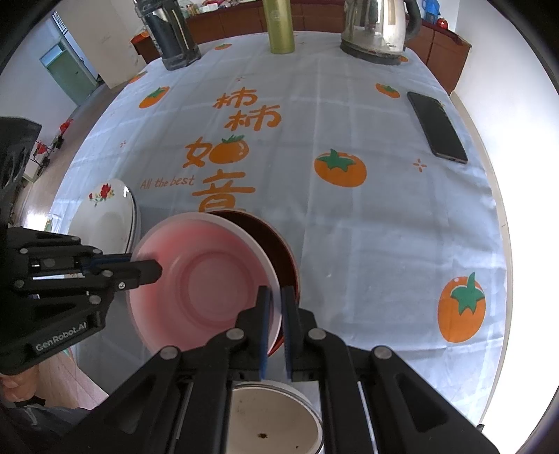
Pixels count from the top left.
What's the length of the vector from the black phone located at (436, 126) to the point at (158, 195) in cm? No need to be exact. 45cm
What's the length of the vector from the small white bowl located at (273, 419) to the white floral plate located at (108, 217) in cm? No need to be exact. 34cm
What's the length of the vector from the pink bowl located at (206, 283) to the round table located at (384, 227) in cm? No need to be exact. 19cm
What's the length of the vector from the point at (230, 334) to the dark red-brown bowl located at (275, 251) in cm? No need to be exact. 9cm
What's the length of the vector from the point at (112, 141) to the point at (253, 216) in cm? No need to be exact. 45cm
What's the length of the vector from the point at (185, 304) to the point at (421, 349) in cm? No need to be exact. 24cm
